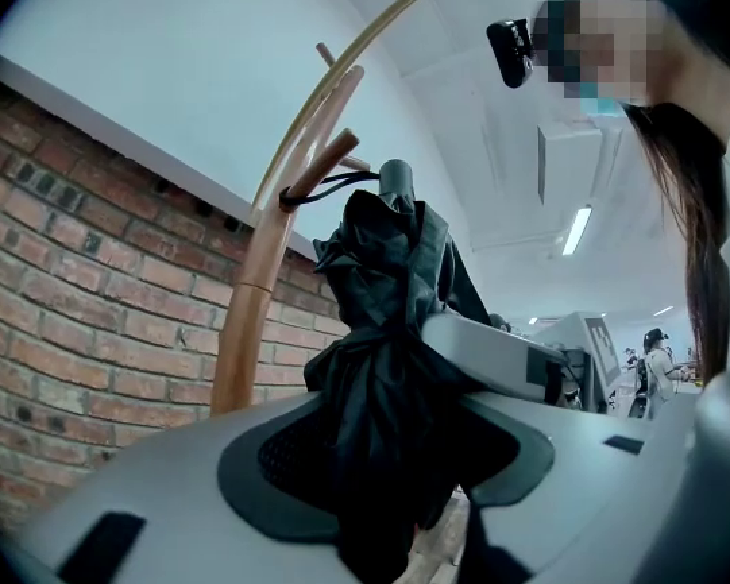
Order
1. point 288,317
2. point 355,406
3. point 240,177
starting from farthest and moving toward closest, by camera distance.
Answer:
point 288,317 > point 240,177 > point 355,406

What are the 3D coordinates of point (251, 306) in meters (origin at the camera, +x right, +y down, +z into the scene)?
(-0.088, 0.011, 0.149)

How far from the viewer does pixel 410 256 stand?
0.108m

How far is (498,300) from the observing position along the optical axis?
3260 millimetres

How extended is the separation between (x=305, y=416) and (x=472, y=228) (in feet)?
10.412

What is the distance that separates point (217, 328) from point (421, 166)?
145.4 cm

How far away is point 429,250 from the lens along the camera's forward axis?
109 millimetres

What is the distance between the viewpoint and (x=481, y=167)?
5.778 feet

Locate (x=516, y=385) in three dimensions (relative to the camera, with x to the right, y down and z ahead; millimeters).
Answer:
(70, 44, 76)

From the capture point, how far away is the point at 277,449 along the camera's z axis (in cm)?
6.5

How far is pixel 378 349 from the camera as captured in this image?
98mm

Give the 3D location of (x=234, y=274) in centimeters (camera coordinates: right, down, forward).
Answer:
(-32.1, -4.3, 45.9)

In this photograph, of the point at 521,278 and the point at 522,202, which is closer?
the point at 522,202

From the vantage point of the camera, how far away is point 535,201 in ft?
6.160

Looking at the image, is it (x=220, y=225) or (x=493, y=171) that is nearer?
(x=220, y=225)

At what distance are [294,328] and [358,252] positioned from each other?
1.744 ft

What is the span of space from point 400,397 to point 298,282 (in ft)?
1.872

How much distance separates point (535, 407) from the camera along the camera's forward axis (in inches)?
2.44

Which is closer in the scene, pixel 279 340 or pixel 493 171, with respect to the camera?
pixel 279 340

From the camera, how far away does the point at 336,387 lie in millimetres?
98

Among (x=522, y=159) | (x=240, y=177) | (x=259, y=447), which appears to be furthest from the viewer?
(x=522, y=159)

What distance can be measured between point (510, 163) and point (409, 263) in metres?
2.466

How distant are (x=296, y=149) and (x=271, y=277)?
0.529 ft
